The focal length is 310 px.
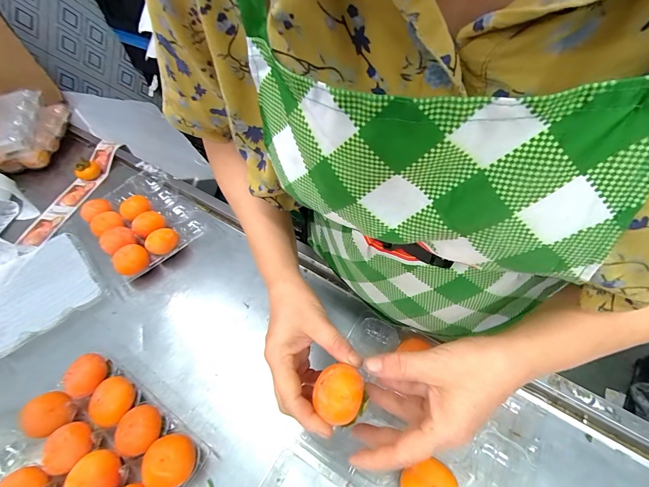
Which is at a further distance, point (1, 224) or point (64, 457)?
point (1, 224)

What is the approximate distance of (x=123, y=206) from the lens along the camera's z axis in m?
0.546

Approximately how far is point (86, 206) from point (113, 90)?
726 millimetres

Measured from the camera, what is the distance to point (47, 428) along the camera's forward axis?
349 millimetres

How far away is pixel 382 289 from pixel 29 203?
744mm

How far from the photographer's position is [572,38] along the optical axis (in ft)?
0.422

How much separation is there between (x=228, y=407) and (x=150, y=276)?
0.252 m

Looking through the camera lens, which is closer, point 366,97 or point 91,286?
point 366,97

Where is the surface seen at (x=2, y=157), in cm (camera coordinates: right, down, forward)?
(-64.8, -17.3, 62.2)

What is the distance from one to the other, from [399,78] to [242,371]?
1.243 feet

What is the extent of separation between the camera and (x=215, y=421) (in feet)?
1.210

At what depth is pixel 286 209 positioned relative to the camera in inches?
13.48

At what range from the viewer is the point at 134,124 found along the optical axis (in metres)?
0.994

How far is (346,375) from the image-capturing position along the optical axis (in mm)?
252

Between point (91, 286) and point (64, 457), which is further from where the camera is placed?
point (91, 286)

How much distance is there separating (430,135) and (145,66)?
1.346 meters

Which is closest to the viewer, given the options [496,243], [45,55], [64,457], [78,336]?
[496,243]

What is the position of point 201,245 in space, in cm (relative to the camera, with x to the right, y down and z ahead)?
(-21.2, 0.3, 53.3)

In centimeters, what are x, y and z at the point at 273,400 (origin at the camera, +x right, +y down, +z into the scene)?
(-6.3, 19.3, 38.1)

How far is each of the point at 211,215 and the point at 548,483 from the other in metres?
0.596

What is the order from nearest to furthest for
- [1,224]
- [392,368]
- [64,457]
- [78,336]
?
[392,368] < [64,457] < [78,336] < [1,224]

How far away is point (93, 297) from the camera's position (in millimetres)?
471

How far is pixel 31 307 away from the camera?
0.469 meters
